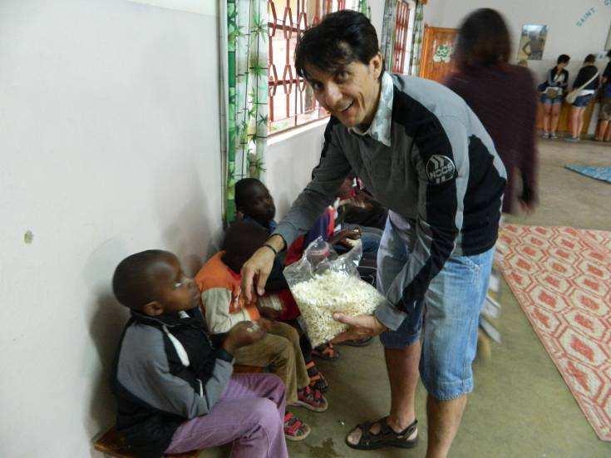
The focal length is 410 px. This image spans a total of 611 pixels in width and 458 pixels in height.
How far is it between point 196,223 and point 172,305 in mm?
537

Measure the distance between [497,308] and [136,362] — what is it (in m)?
1.47

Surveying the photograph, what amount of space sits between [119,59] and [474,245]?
3.31 feet

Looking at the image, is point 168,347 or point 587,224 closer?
point 168,347

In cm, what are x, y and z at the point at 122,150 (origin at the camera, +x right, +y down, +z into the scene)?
(-49, -21, 111)

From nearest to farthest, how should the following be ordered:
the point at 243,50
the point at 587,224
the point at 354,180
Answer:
the point at 243,50 → the point at 354,180 → the point at 587,224

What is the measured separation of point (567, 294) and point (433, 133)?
225 centimetres

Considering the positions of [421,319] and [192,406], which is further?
[421,319]

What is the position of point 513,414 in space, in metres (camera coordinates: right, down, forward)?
(0.82, 0.73, 1.63)

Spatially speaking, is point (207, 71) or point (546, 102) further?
point (546, 102)

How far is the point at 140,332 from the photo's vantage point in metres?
1.04

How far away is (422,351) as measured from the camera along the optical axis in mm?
1102

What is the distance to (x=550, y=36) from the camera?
769 centimetres

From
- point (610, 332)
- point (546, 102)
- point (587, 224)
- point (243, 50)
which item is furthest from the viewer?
point (546, 102)

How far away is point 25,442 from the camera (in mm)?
912

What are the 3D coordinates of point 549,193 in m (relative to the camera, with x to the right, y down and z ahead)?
(2.72, -0.40, 4.59)

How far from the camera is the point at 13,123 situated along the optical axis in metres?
0.79

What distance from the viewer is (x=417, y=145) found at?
840mm

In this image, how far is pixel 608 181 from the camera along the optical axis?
4973 millimetres

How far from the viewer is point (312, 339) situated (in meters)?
1.13

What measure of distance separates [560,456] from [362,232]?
4.15 ft

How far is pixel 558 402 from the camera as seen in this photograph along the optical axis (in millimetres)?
1692

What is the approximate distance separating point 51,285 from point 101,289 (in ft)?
0.58
